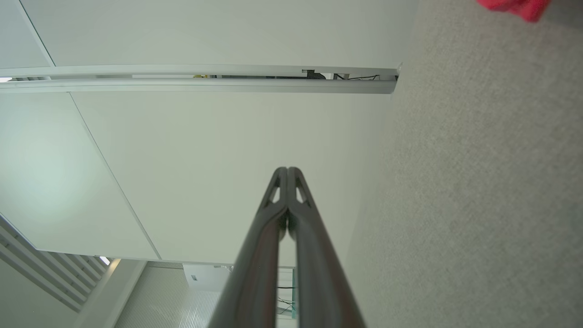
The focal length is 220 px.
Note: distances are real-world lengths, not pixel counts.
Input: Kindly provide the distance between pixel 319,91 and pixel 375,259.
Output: 18.2 inches
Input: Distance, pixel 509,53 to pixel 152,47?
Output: 29.2 inches
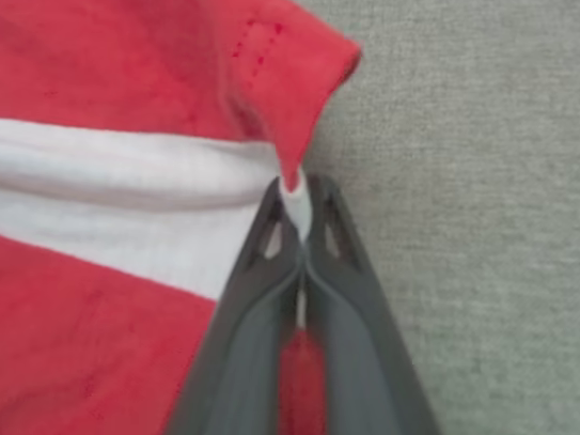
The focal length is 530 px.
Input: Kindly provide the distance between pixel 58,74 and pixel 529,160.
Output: 4.9 inches
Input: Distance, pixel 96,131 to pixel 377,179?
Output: 2.9 inches
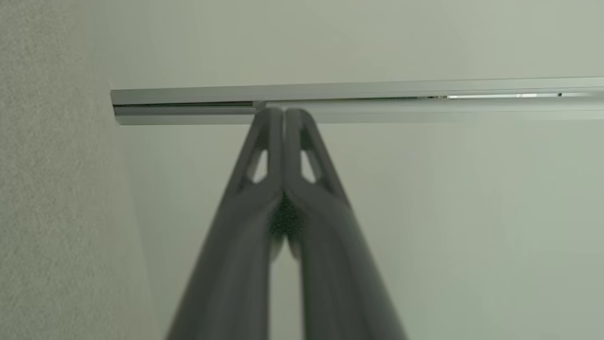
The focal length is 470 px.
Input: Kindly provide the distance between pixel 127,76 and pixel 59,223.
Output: 17.6 inches
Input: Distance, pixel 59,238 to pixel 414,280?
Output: 27.4 inches
